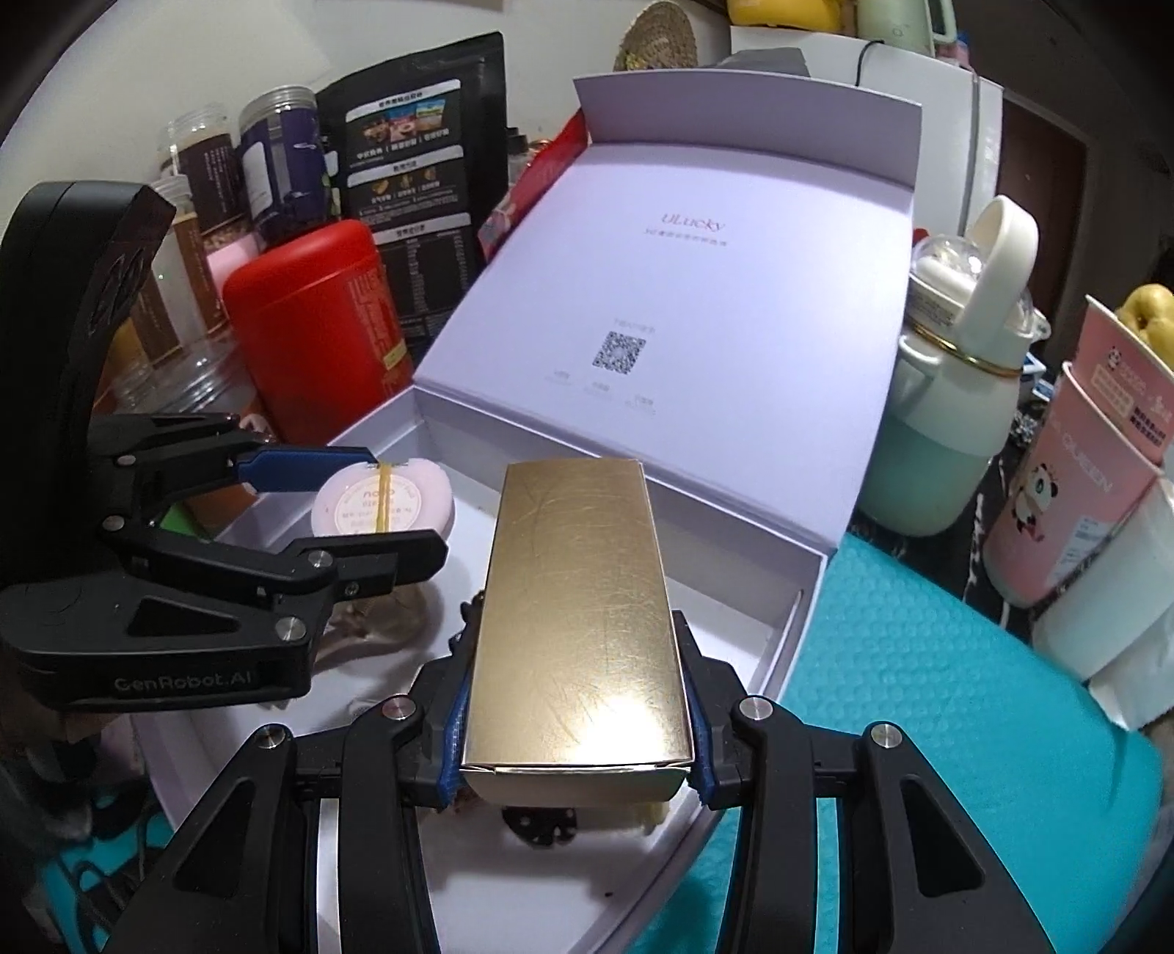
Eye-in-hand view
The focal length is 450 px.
Of the round pink compact and the long gold carton, the one in front from the camera's view is the long gold carton.
From the red canister at column 316, row 322 to the round pink compact at column 381, row 498 it is 12 centimeters.
Edge to edge, the long gold carton spans 4 centimeters.
In camera coordinates, the red canister has a depth of 20 centimeters.
